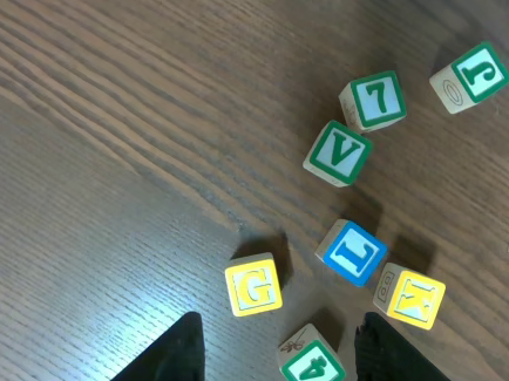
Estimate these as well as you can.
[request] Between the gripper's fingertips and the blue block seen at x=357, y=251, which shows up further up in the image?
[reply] the blue block seen at x=357, y=251
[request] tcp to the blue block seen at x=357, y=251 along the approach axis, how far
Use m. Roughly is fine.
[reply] 0.12
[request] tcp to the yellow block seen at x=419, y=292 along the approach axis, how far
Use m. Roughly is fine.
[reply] 0.11
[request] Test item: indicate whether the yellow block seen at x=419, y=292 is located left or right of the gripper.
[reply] right
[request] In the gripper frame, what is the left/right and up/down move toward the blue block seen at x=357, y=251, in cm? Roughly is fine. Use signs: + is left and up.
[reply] [-5, -6]
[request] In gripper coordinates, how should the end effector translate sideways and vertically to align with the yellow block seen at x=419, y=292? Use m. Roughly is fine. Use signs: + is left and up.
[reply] [-0.09, -0.08]
